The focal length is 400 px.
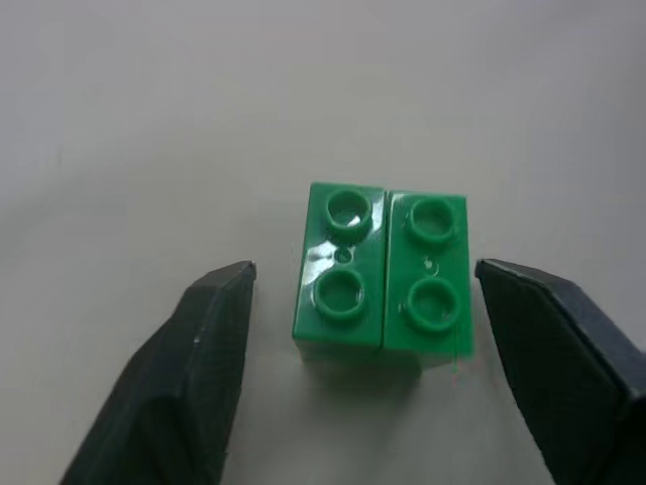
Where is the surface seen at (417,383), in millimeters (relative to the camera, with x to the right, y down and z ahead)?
(23, 33, 95)

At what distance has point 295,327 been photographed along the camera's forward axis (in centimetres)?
8.0

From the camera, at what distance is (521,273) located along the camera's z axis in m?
0.084

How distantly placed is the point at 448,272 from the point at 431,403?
33 millimetres

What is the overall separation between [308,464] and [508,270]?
6.3cm

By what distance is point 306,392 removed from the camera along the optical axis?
0.312ft

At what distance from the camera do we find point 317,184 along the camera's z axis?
0.302ft

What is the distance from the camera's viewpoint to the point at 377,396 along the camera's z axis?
3.73 inches

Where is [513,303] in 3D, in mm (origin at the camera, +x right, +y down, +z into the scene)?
(41, 13, 85)

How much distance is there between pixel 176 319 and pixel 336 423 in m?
0.048

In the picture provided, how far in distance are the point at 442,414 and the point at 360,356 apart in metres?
0.024

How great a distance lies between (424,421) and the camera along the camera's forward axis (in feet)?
0.301

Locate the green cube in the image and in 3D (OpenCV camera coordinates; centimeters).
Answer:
(382, 272), at (1.2, 0.6, 8.5)

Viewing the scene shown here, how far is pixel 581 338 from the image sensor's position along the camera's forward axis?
0.063 meters

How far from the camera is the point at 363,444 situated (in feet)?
0.298
